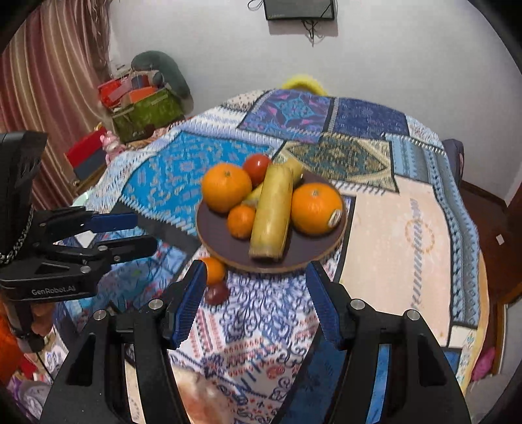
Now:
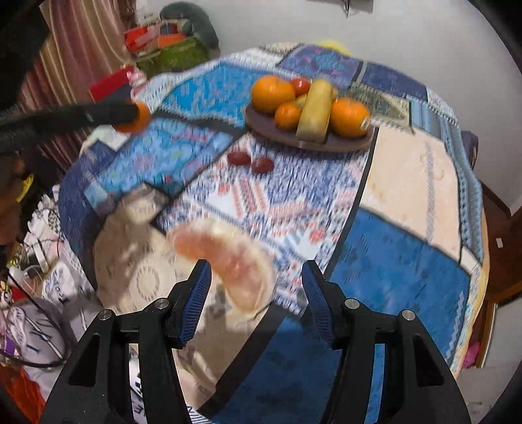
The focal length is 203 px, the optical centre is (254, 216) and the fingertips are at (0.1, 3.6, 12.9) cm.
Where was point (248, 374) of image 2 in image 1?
out of view
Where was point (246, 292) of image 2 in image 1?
out of view
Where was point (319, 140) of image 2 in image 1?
[276, 258]
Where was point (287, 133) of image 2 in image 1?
[242, 248]
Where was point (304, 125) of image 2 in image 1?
[256, 247]
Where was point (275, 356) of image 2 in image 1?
out of view
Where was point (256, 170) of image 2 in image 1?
[210, 302]
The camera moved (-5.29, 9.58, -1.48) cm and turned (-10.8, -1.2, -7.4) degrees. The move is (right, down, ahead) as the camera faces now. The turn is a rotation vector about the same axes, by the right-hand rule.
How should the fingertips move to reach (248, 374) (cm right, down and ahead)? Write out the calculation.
Same point in image 1: out of view, so can't triangulate
Depth ~ 11.7 cm
Right of the camera ~ -0.5 cm
Down from the camera ~ 11.9 cm
Offset = (right, down, depth) - fingertips = (-0.5, 11.9, 11.7) - (0.1, 3.6, 12.9) = (-0.6, 8.3, -1.2) cm
Between the fingers? no
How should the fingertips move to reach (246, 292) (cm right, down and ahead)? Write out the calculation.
Same point in image 1: out of view, so can't triangulate
Depth ~ 14.3 cm
Right of the camera ~ -0.6 cm
Down from the camera ~ 5.6 cm
Offset = (right, down, depth) - fingertips = (-0.6, 5.6, 14.3) - (0.1, 3.6, 12.9) = (-0.7, 2.0, 1.4) cm
Between the fingers? no
